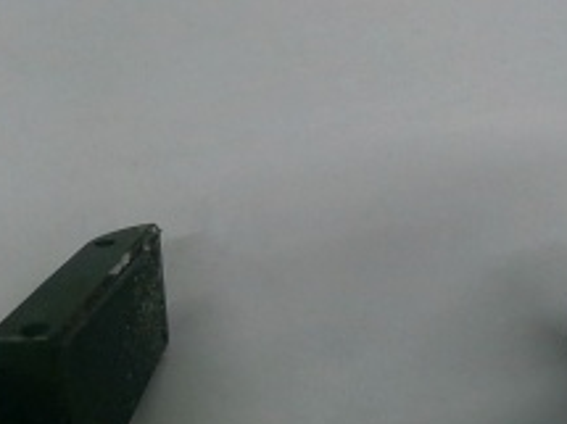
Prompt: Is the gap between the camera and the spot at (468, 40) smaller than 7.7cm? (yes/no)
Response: no

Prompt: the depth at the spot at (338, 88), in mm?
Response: 160

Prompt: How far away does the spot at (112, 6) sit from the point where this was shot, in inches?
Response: 6.6

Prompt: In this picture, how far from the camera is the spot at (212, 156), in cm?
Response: 15.4

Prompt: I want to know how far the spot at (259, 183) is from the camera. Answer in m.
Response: 0.151

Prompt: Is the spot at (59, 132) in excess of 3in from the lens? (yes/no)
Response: yes

